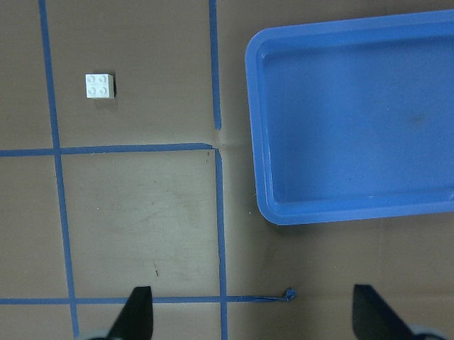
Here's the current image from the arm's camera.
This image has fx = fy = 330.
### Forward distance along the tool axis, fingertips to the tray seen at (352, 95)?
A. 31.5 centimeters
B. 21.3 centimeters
A.

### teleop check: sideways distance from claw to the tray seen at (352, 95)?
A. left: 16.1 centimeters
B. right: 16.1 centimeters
B.

